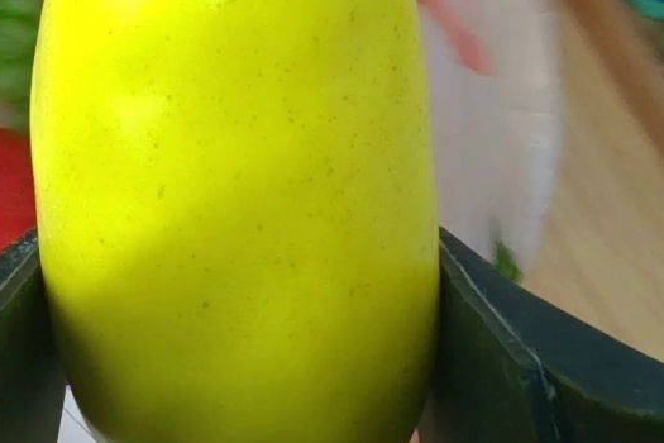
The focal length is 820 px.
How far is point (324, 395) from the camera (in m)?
0.11
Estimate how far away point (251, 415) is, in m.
0.11
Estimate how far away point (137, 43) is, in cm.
9.6
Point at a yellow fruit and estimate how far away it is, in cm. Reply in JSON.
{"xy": [232, 125], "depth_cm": 9.6}
